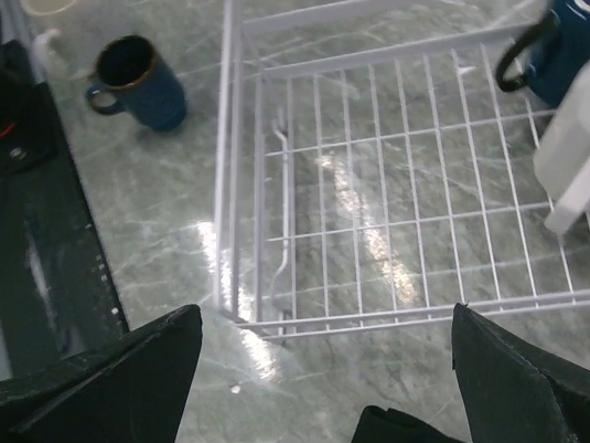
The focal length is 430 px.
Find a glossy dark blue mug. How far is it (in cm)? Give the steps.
Pixel: (133, 72)
Edge pixels: (132, 115), (153, 46)
Apparent size = √((153 - 132)² + (115 - 46)²) = 72 px
Physical size ≈ 7.0 cm
Distance = focal length · physical size / apparent size = 430 · 7.0 / 72 = 41.8 cm
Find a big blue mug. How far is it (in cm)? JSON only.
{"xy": [575, 28], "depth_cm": 29.8}
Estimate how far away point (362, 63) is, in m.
0.410
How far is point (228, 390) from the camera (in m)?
0.380
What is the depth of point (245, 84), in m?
0.484
